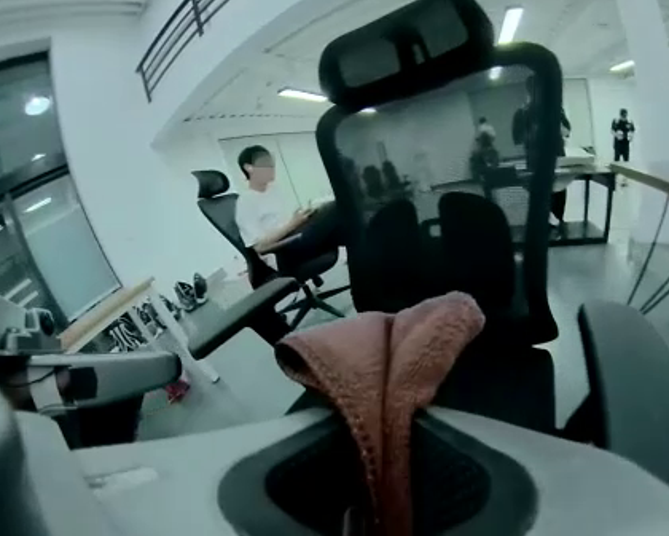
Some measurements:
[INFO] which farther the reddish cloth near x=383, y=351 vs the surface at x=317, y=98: the surface at x=317, y=98
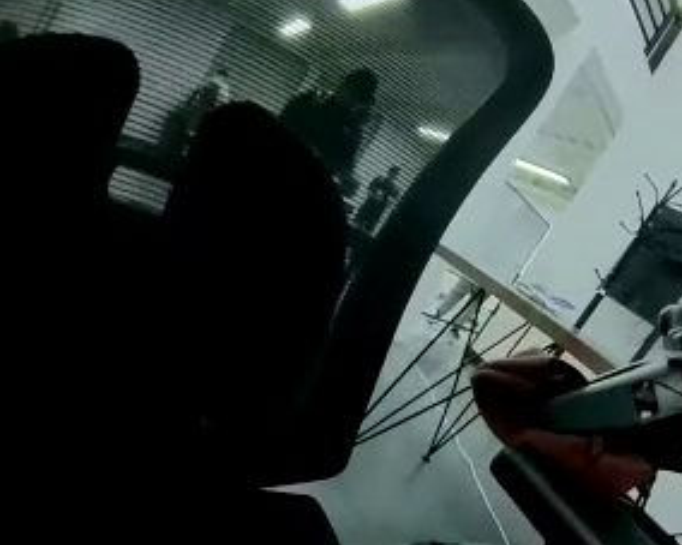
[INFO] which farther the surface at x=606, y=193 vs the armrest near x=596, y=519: the surface at x=606, y=193
